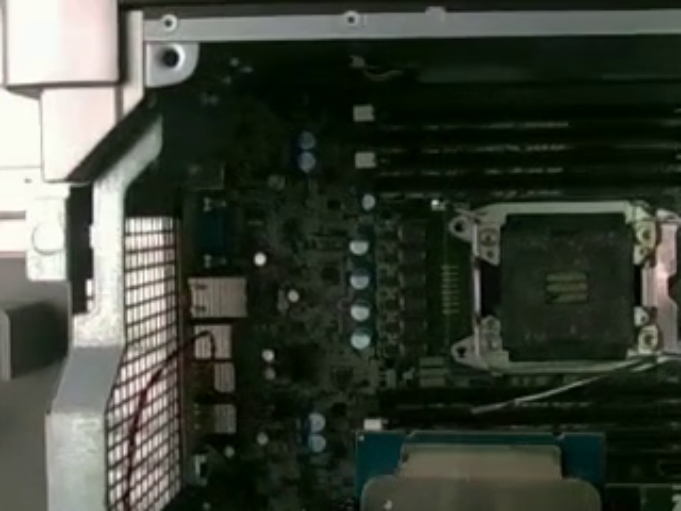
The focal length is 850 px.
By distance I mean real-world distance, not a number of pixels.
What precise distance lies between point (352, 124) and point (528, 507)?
246 mm

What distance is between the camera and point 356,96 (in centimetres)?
36.5

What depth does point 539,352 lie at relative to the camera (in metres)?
0.372

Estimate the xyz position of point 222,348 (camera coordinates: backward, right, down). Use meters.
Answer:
(-0.359, -0.048, 0.038)

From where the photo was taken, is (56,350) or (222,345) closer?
(222,345)

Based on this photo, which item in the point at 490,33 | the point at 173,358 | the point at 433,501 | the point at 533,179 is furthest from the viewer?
the point at 533,179

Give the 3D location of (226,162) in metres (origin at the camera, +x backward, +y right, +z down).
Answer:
(-0.378, -0.049, -0.041)

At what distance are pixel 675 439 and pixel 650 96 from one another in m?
0.153

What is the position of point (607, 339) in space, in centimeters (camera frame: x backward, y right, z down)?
(-36.8, 11.8, 3.7)

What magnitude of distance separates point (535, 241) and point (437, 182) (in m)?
0.051

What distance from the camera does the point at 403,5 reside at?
225mm

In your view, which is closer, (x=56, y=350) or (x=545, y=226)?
(x=545, y=226)

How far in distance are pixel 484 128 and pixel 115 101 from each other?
0.182 meters

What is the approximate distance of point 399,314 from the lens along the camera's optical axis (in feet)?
1.241

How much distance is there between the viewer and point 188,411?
1.193 feet

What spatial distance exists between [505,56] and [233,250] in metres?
0.159

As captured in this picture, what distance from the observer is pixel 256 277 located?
38.3cm

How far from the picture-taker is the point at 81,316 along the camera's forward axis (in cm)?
25.3

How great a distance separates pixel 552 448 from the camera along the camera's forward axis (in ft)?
0.515

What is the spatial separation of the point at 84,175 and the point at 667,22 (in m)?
0.168

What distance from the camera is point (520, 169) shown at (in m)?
0.368

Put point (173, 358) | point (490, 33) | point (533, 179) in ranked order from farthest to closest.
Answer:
1. point (533, 179)
2. point (173, 358)
3. point (490, 33)
